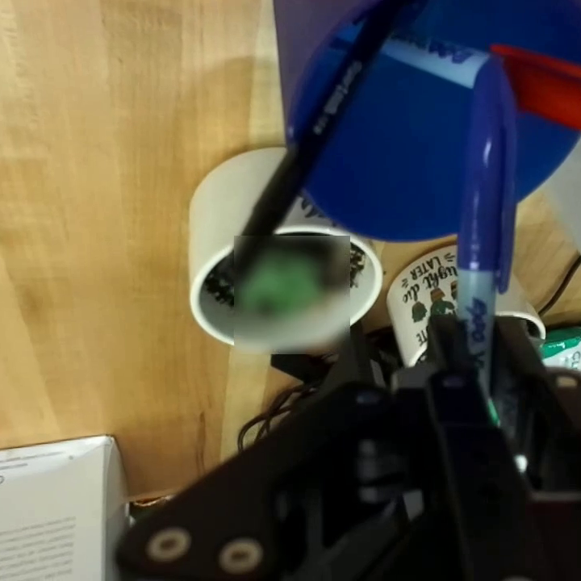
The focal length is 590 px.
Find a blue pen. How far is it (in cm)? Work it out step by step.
Pixel: (490, 202)
Edges: (460, 224), (512, 228)
Span in the image = sqrt((512 - 460)^2 + (228 - 224)^2) = 52 px
Actual span: about 1.3 cm
Distance from the camera = focal length * actual span / span in the image = 590 * 1.3 / 52 = 14.8 cm
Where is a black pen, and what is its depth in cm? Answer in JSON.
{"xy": [286, 184], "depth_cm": 12.9}
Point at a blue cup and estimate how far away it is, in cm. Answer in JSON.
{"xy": [382, 186], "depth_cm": 17.1}
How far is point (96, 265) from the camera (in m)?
0.278
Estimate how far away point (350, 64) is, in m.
0.144
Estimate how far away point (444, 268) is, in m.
0.322
